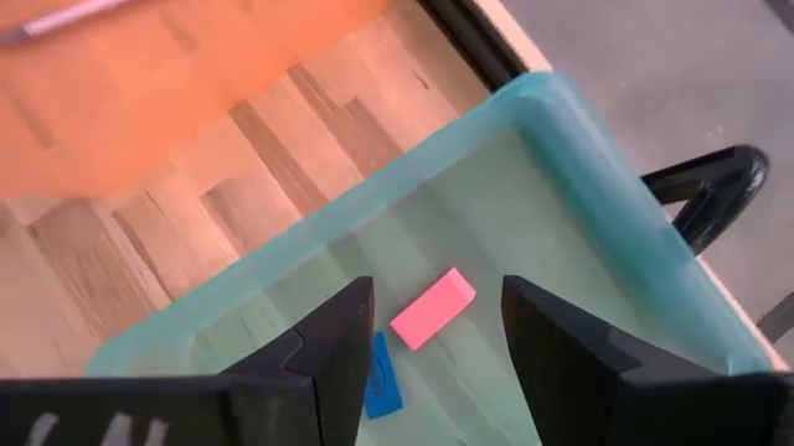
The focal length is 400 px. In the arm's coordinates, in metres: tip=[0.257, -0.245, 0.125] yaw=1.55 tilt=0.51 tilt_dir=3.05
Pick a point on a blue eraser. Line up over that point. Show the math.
Blue eraser: at (382, 376)
Going straight down, the gripper lands at: (414, 287)
Error right in the image: about -0.018 m
Error up in the image: about -0.048 m
Image right, in the arm's axes = (cos(yaw), sin(yaw)) = (cos(1.55), sin(1.55)) = (0.021, 1.000)
Image up, in the arm's axes = (-sin(yaw), cos(yaw)) = (-1.000, 0.021)
Move = error right * image right + error up * image up = -0.018 * (0.021, 1.000) + (-0.048) * (-1.000, 0.021) = (0.048, -0.019) m
Target = tip + move = (0.257, -0.245) + (0.048, -0.019) = (0.305, -0.264) m
Length of the move = sqrt(0.048^2 + (-0.019)^2) = 0.052 m
Lined up already (within 0.02 m)? 0.052 >= 0.02, so no
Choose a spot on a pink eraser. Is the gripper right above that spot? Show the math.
Pink eraser: at (432, 307)
Going straight down, the gripper lands at: (414, 287)
Error right in the image: about 0.010 m
Error up in the image: about -0.012 m
Image right, in the arm's axes = (cos(yaw), sin(yaw)) = (cos(1.55), sin(1.55)) = (0.021, 1.000)
Image up, in the arm's axes = (-sin(yaw), cos(yaw)) = (-1.000, 0.021)
Move = error right * image right + error up * image up = 0.010 * (0.021, 1.000) + (-0.012) * (-1.000, 0.021) = (0.012, 0.010) m
Target = tip + move = (0.257, -0.245) + (0.012, 0.010) = (0.269, -0.235) m
Length of the move = sqrt(0.012^2 + 0.010^2) = 0.016 m
Lined up (within 0.02 m)? 0.016 < 0.02, so yes
